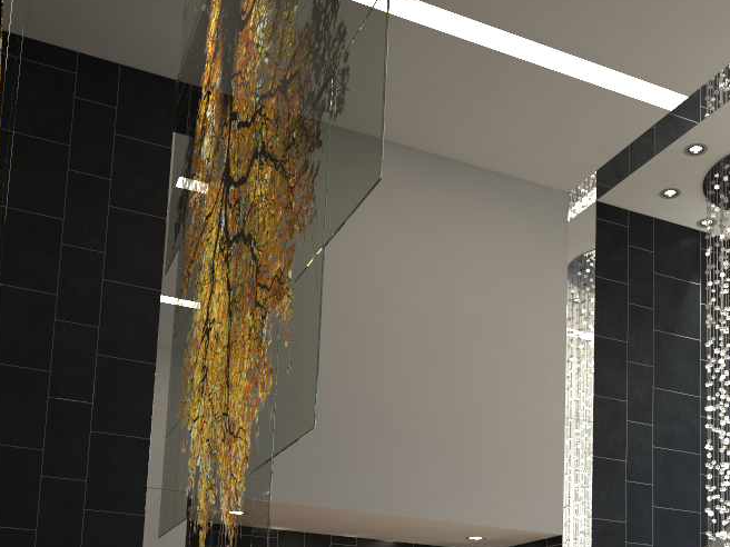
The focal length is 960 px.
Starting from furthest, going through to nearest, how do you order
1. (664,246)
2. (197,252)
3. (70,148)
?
(664,246)
(70,148)
(197,252)

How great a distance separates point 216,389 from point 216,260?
0.69 m

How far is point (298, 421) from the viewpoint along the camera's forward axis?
9.88 feet

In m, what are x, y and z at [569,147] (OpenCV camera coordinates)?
(1.70, -1.01, 8.53)

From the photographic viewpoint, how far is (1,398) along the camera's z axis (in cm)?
670

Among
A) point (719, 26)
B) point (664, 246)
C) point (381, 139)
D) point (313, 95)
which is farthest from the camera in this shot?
point (664, 246)

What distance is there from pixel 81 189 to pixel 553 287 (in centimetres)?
397

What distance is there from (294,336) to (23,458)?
4103 mm

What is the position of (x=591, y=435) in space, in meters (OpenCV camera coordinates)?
(2.00, 1.37, 8.39)

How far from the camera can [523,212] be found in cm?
892

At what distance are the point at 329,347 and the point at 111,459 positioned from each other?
75.8 inches

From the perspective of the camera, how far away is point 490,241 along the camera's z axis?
868 centimetres

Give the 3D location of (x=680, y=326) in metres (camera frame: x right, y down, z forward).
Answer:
(2.98, 0.47, 9.19)

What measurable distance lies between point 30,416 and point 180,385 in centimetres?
208

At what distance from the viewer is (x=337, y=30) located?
3.33 m

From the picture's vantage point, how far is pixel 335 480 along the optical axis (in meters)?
7.35

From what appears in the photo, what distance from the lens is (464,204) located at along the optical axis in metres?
8.71

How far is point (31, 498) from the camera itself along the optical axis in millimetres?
6509

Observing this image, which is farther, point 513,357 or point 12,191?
point 513,357

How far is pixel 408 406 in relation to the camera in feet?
25.7

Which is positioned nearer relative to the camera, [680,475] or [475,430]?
[475,430]

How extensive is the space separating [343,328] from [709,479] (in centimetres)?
337

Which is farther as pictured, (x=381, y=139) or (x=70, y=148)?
(x=70, y=148)
